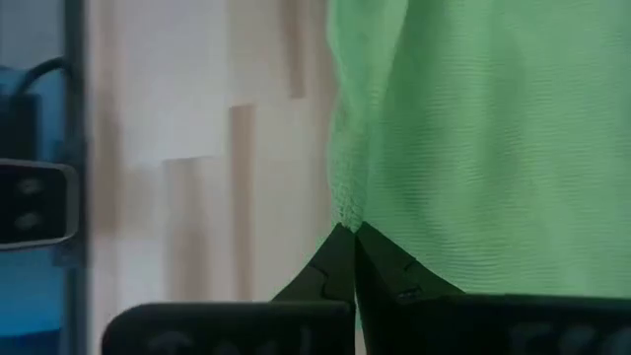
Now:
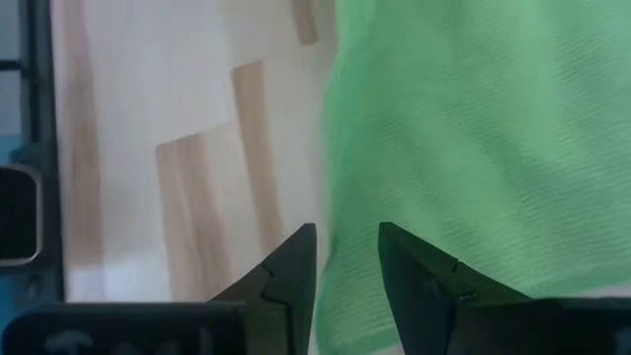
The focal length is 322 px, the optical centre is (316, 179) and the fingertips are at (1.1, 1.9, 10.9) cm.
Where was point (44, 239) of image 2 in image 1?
[78, 221]
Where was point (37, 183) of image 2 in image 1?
[69, 178]
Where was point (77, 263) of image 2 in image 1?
[99, 232]
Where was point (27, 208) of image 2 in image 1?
[61, 198]
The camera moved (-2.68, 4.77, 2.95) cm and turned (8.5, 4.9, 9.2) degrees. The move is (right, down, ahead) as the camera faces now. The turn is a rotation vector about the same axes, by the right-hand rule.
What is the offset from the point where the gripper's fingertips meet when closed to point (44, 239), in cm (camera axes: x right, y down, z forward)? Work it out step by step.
Same point in image 1: (78, 221)
Lens distortion: small
With the camera's turn undone = (78, 221) rotated by (-8.5, -4.9, -9.2) degrees = (36, 321)
Parallax in y = 321 − 239 = 82 px
Pixels from centre = 321 − 179 = 142 px
Depth = (focal length × move down − pixels from centre × move ahead) / parallax = (322 × 4.77 − 142 × 2.95) / 82 = (1535.94 − 418.9) / 82 = 1117.04 / 82 = 13.6 cm
Right of the camera = (x − centre x) × depth / focal length = (44 − 316) × 13.6 / 322 = -11.5 cm
Down from the camera = (y − centre y) × depth / focal length = (239 − 179) × 13.6 / 322 = 2.5 cm
From the fingertips = (right, down, depth) − fingertips = (-11.5, 2.5, 13.6) − (1.1, 1.9, 10.9) = (-12.6, 0.6, 2.7) cm
Between the fingers? no
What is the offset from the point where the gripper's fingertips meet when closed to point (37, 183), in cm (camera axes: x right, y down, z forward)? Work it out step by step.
Same point in image 1: (69, 178)
Lens distortion: small
With the camera's turn undone = (69, 178) rotated by (-8.5, -4.9, -9.2) degrees = (24, 274)
Parallax in y = 274 − 183 = 91 px
Pixels from centre = 274 − 179 = 95 px
Depth = (focal length × move down − pixels from centre × move ahead) / parallax = (322 × 4.77 − 95 × 2.95) / 91 = (1535.94 − 280.25) / 91 = 1255.69 / 91 = 13.8 cm
Right of the camera = (x − centre x) × depth / focal length = (37 − 316) × 13.8 / 322 = -12.0 cm
Down from the camera = (y − centre y) × depth / focal length = (183 − 179) × 13.8 / 322 = 0.2 cm
From the fingertips = (right, down, depth) − fingertips = (-12.0, 0.2, 13.8) − (1.1, 1.9, 10.9) = (-13.1, -1.7, 2.9) cm
Between the fingers? no
